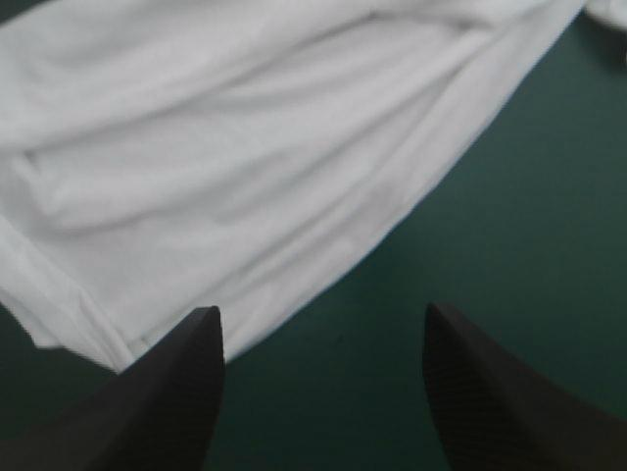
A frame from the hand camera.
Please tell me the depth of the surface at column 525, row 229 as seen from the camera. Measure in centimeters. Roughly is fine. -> Roughly 28 centimeters from the viewpoint.
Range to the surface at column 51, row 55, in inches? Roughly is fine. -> 12 inches from the camera.
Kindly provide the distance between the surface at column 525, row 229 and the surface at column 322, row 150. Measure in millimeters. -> Roughly 127 millimeters in a straight line.
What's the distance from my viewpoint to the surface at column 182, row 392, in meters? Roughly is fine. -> Maybe 0.09 meters.
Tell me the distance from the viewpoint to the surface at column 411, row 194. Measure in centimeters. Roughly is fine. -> Its depth is about 29 centimeters.
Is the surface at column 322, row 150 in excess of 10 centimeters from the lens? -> Yes.
